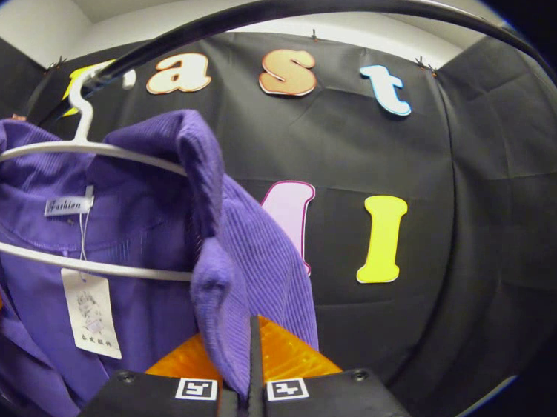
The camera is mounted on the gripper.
Question: Less than 54 in between the lens and pixel (331, 115)?
Answer: Yes

Question: Depth reading at pixel (295, 159)? I need it in inches. Just the number.
Answer: 26.2

Question: Range to pixel (397, 289)? I need it in inches. Just the number.
Answer: 27.0

Question: Is pixel (348, 40) less than 50 in from the camera?
Answer: Yes

Question: What's the distance from my viewpoint to pixel (363, 124)? I need it in inches. Just the number.
Answer: 27.9

Question: What distance is pixel (343, 65) from the camera at? I need it in inches. Just the number.
Answer: 29.2

Question: Less than 20 in from the camera: is that where pixel (394, 341) is?
Answer: No

Question: I want to know how far pixel (331, 115) is from pixel (394, 341). I need it in inches. Just the number.
Answer: 36.4

